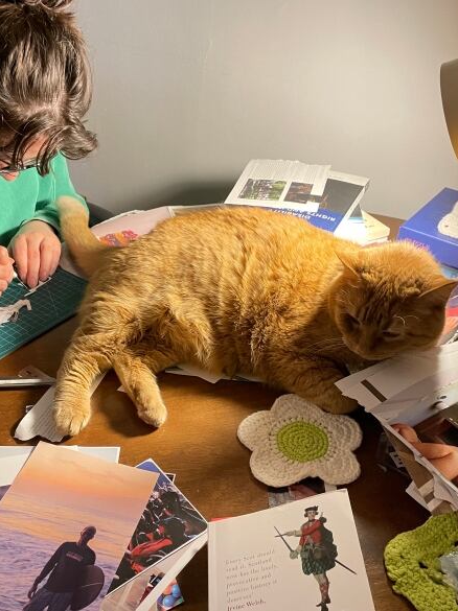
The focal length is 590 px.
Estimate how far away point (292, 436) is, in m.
0.879
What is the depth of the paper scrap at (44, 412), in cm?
89.4
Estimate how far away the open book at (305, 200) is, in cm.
137.6
